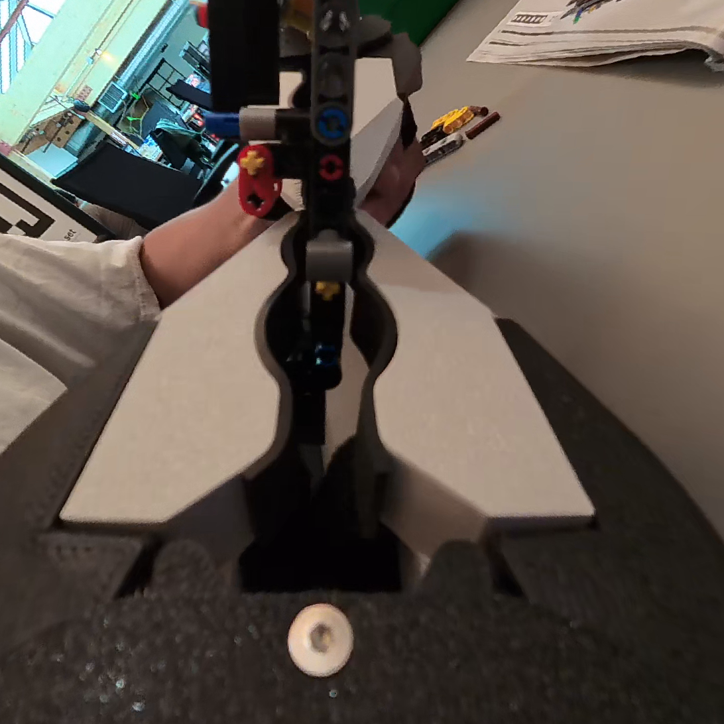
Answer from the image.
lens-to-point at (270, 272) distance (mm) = 105
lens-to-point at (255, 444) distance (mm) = 75
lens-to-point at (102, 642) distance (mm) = 53
